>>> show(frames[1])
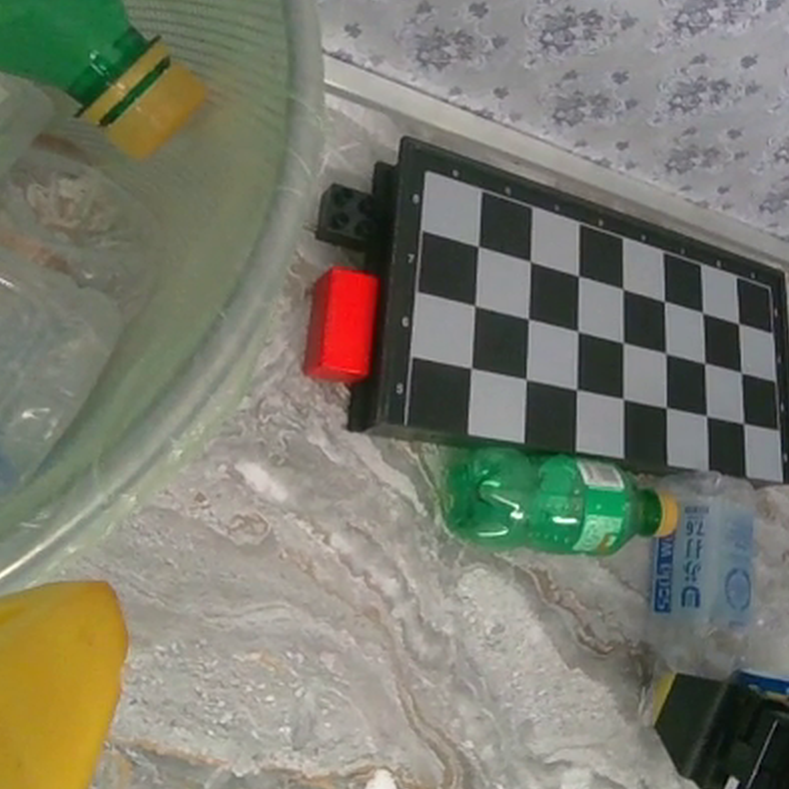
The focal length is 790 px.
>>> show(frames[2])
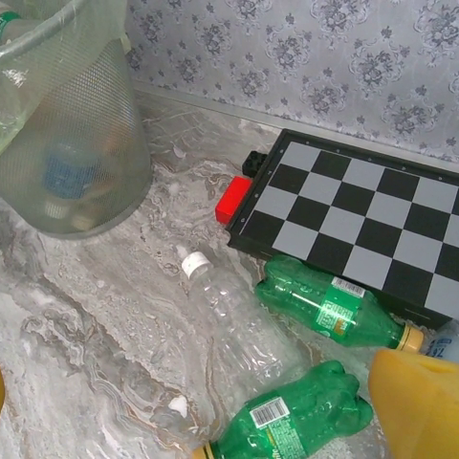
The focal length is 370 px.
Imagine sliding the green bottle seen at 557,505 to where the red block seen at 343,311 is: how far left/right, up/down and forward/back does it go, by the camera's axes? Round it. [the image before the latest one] 12 cm to the left, then 11 cm up, then 1 cm back
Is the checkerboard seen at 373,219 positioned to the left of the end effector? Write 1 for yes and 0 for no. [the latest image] 0
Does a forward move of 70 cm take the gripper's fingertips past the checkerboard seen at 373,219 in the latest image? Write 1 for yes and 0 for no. 1
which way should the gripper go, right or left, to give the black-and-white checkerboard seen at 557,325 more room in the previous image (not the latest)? Left
